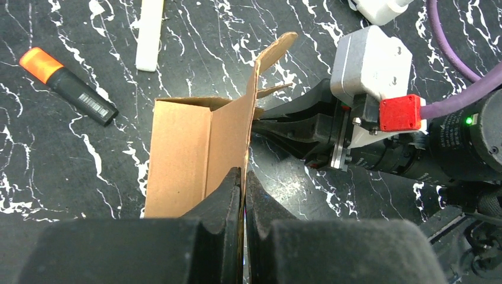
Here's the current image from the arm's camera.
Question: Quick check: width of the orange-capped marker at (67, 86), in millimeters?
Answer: 27 millimeters, roughly.

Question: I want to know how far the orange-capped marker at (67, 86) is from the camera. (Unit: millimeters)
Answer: That's 274 millimeters.

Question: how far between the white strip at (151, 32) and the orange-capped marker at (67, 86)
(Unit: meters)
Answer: It's about 0.110 meters.

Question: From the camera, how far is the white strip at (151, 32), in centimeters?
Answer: Close to 30.1 centimeters.

